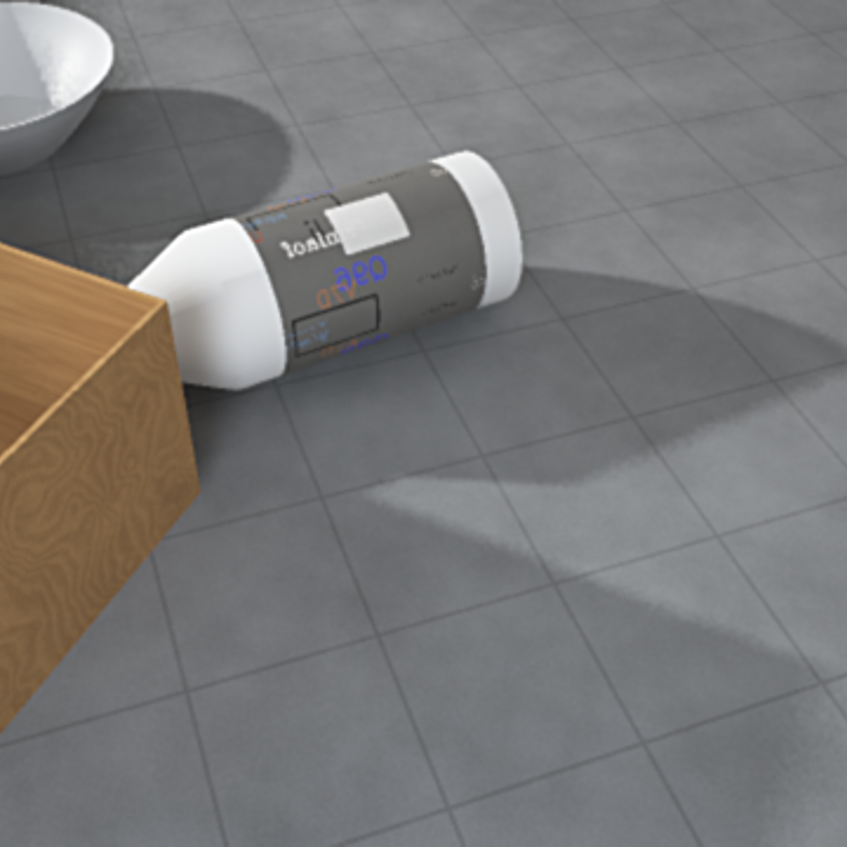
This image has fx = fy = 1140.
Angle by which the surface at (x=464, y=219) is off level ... 42°
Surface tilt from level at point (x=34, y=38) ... 54°
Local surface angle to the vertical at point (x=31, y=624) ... 0°
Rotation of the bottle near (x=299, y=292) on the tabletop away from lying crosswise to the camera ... 29°
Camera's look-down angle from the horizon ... 45°
